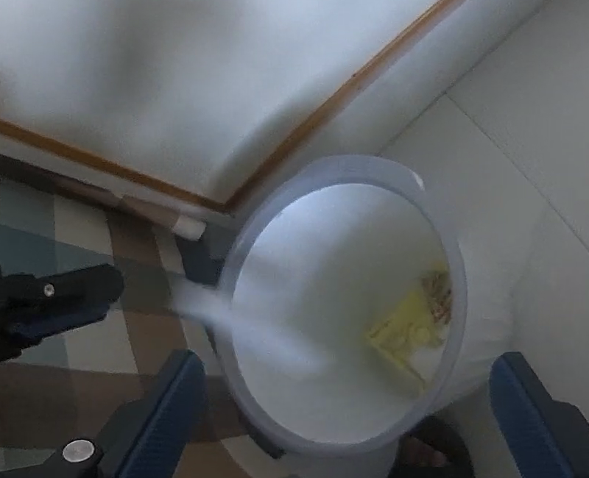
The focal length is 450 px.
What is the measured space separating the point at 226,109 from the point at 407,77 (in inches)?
7.73

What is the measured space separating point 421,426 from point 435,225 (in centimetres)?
26.4

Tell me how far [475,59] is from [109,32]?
39.7 cm

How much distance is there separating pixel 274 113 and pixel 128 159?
0.149 meters

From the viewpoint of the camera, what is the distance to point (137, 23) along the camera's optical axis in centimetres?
30.6

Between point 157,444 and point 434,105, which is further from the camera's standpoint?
point 434,105

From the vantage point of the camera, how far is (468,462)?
1.279ft

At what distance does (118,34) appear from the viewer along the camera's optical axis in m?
0.306

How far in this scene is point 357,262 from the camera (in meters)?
0.426

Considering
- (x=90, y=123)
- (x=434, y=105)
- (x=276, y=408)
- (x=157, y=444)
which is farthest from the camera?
(x=434, y=105)

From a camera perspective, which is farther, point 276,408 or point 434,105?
point 434,105

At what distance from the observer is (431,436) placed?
41.0 centimetres

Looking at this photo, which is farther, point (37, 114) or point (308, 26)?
point (308, 26)

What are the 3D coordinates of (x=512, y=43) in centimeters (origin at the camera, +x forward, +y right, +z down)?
(45.9, 25.3, -23.5)

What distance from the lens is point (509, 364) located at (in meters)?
0.092

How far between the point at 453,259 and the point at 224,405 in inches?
9.84

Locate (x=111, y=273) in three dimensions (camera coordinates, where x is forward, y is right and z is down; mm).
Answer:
(183, -79, 14)

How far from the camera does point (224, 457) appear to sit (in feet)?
1.109

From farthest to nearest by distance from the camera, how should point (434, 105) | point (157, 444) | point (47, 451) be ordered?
1. point (434, 105)
2. point (47, 451)
3. point (157, 444)

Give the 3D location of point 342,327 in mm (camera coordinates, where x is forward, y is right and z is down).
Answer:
(443, 47, 88)

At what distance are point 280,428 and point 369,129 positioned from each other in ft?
1.111

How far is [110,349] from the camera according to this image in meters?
0.336

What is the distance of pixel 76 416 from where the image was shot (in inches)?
10.76
